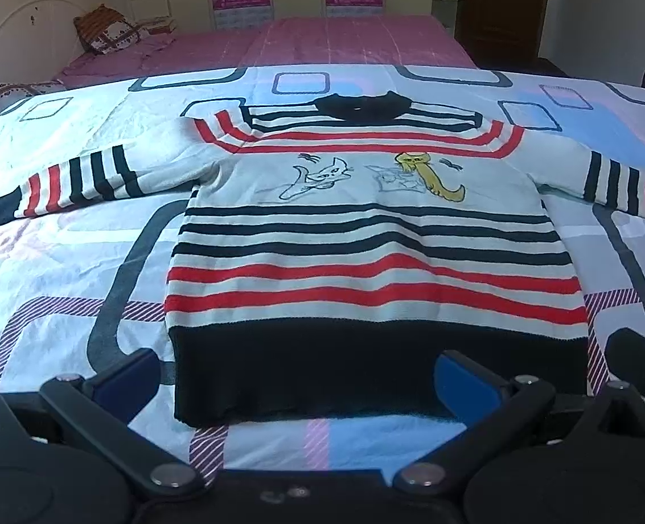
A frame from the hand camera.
The direct distance between the spot at 629,286 and the striped sweater at pixel 367,254 works out to 0.277 metres.
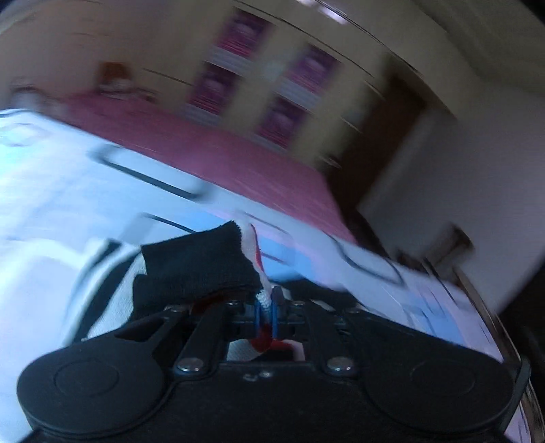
The direct distance between the spot at 423,226 and the spot at 256,164 works out to 2.083 metres.
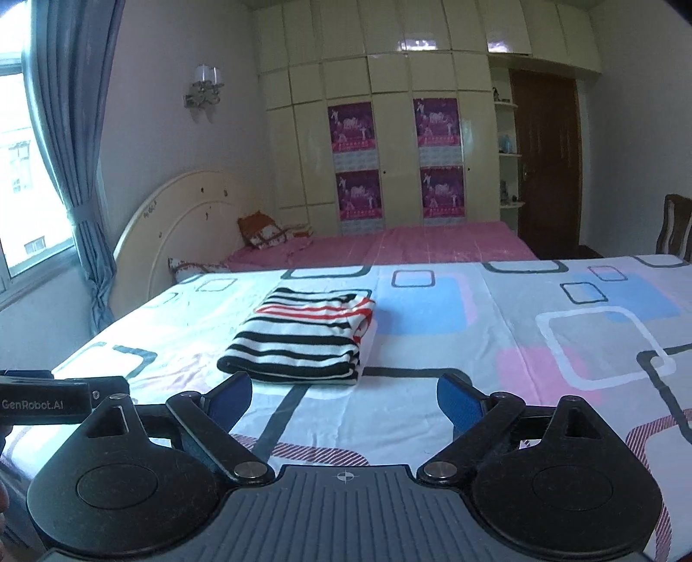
The direct distance between the spot at 564,241 and the patterned sheet at pixel 541,346 works out to 3.449 metres.
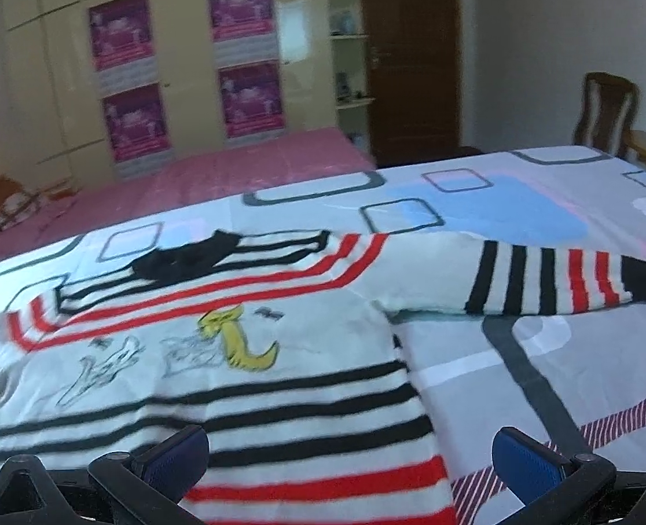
The direct distance between the white bedsheet at pixel 612,365 and the wooden chair at pixel 604,111 works out to 2.262 metres.
